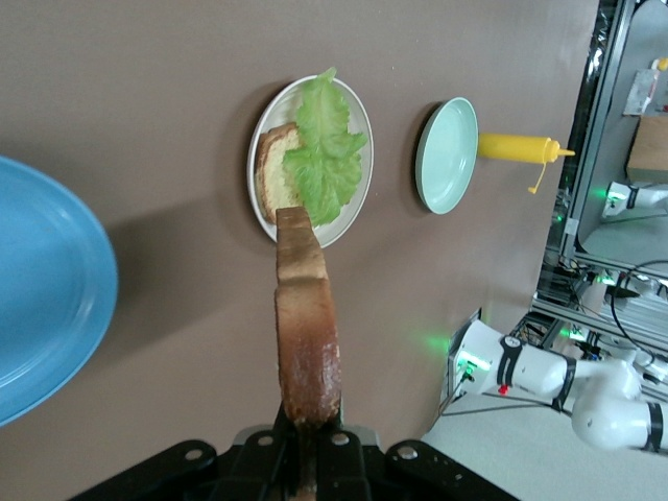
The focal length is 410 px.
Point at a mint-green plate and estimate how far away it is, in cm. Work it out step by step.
Pixel: (449, 141)
Opposite edges: (435, 212), (458, 97)
Span in pixels = √((458 - 435)² + (212 - 97)²) = 117 px
Actual span ≈ 19.9 cm
Depth = focal length × actual span / span in pixels = 410 × 19.9 / 117 = 69.7 cm
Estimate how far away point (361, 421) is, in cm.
77.2
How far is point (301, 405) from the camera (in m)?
0.122
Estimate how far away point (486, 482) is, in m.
0.097
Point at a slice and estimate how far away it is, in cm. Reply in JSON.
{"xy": [277, 192], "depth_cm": 43.4}
